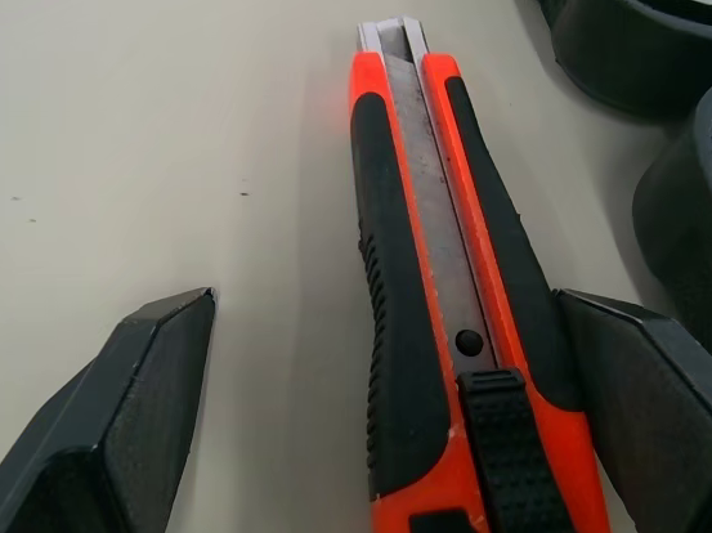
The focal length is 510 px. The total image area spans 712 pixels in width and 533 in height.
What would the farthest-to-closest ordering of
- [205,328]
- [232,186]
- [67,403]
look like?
[232,186] → [205,328] → [67,403]

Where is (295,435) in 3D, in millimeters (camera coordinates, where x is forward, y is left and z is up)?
(91, 11, -31)

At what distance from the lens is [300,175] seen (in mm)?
120

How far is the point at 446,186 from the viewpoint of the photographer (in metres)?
0.108

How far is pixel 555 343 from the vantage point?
0.086m

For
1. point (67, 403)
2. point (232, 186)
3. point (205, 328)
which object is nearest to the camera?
point (67, 403)

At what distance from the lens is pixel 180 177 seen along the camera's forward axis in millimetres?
118

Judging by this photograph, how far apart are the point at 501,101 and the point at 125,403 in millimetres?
115

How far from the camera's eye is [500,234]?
0.096 meters

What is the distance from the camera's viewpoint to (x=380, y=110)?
0.117 meters

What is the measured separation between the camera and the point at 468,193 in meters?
0.101

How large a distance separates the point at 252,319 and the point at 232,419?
0.066 feet

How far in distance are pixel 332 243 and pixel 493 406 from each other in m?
0.051

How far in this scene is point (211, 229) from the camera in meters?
0.111

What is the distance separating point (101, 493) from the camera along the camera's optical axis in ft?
0.194

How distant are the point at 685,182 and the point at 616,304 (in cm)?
3.2

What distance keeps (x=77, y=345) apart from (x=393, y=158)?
73mm

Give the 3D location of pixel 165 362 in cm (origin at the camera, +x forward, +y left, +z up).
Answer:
(7.4, 2.8, -1.4)

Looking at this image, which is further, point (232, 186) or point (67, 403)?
point (232, 186)

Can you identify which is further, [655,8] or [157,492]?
[655,8]

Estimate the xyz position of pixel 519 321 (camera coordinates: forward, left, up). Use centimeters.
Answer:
(8.7, -2.8, -0.9)

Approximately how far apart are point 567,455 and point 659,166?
0.066 meters
